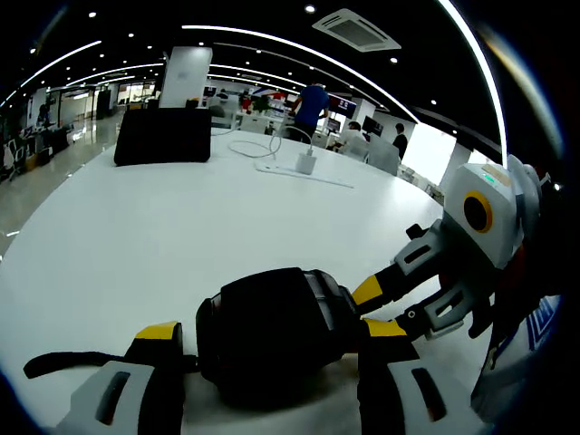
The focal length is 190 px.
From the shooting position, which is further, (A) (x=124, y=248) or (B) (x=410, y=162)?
(B) (x=410, y=162)

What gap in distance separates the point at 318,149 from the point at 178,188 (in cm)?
90.2

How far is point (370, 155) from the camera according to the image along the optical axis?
4.622 ft

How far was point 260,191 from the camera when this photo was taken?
334mm

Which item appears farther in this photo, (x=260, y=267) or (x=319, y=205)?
(x=319, y=205)

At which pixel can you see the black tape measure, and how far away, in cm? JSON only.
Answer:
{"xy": [273, 329], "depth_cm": 6.0}

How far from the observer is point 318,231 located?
277 mm

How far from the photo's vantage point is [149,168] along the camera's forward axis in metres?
0.311

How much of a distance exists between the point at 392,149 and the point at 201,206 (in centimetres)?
180.5

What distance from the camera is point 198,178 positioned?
0.322 meters

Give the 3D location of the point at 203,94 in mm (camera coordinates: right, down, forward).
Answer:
(-2058, -3682, 4015)

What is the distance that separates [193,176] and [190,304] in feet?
0.852

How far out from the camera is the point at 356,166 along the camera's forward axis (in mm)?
906

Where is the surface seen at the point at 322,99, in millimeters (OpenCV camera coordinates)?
(683, -2054, 2475)

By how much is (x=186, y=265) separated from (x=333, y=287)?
0.468 feet

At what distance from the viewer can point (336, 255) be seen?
0.242 m

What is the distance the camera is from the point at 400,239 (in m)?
0.338

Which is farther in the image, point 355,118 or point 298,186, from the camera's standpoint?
point 355,118
